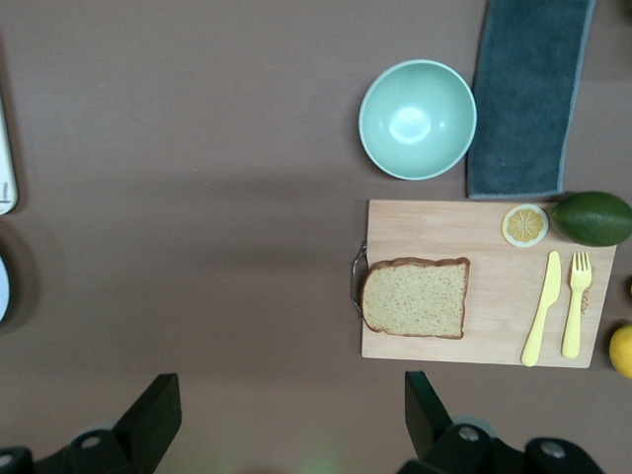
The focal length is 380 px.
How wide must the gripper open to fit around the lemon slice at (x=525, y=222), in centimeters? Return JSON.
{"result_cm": 6}
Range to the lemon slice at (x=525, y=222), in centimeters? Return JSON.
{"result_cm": 50}
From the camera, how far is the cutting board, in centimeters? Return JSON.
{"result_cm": 51}
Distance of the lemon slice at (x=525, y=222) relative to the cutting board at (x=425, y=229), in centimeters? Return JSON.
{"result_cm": 13}
